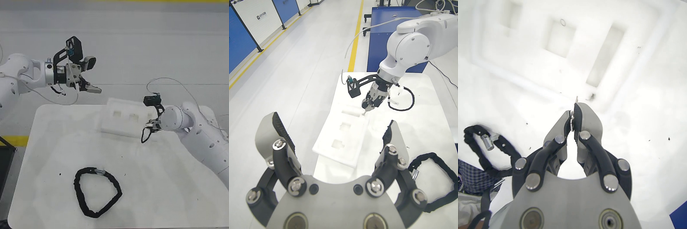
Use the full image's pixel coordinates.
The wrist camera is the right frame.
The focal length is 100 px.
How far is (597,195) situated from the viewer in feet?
0.18

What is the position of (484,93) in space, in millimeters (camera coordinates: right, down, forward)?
(-240, -57, 273)

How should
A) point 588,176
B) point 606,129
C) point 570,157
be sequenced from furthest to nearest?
point 570,157
point 606,129
point 588,176

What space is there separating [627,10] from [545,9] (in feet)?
0.41

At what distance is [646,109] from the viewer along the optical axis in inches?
8.23

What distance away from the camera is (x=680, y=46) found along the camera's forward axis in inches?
6.03

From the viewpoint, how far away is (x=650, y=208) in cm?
32.0

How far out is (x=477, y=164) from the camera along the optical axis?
0.41 metres

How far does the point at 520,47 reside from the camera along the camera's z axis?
0.586 ft

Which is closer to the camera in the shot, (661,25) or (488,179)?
(661,25)

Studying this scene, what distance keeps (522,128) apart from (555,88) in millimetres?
173

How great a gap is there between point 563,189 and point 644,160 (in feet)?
0.94

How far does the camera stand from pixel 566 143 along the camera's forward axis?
0.286 feet

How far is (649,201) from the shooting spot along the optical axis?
308mm

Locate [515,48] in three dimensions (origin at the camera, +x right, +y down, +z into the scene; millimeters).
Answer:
(-104, -120, 180)

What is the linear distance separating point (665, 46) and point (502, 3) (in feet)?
0.96

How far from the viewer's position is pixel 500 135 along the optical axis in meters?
0.32

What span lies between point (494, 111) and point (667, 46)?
424mm

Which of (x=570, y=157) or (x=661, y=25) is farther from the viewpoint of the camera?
(x=570, y=157)

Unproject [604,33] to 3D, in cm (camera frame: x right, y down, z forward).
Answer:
(4.8, -12.6, 14.9)

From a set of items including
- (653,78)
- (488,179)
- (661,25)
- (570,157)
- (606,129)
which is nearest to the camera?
(661,25)

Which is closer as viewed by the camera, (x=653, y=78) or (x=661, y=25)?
(x=661, y=25)

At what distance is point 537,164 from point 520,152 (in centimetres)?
31.2
